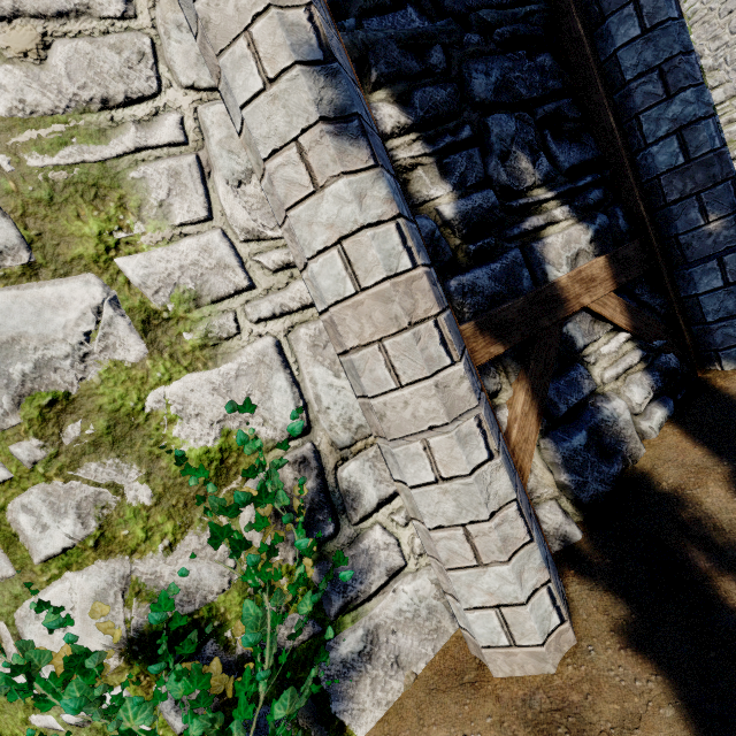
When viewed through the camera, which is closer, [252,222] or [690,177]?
[252,222]

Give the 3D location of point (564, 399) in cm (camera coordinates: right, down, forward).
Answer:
(139, 22, 262)

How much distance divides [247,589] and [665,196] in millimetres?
4008

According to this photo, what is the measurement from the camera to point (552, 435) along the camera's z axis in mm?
2572

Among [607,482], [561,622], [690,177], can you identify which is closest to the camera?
[561,622]

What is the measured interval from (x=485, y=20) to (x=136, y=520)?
3974 mm

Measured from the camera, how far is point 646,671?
1.70m

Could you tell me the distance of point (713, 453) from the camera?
2469 mm

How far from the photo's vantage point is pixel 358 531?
7.09ft

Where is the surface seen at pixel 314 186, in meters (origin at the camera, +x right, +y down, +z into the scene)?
(-0.24, -0.82, 1.67)

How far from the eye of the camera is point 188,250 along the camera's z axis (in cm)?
191

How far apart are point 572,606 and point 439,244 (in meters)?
2.33

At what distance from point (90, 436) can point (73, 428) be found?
0.26 feet

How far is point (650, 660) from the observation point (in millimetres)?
1726

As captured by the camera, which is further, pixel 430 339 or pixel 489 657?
pixel 489 657

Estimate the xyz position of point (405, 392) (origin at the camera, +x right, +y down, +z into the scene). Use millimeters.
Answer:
(179, 119, 1767)

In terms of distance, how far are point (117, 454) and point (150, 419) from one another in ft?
0.68

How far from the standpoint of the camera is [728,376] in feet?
9.73

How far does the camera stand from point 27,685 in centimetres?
134

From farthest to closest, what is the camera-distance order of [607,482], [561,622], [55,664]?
[607,482], [561,622], [55,664]

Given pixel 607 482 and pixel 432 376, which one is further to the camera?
pixel 607 482

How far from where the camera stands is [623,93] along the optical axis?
2859mm

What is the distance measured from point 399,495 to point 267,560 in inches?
35.7
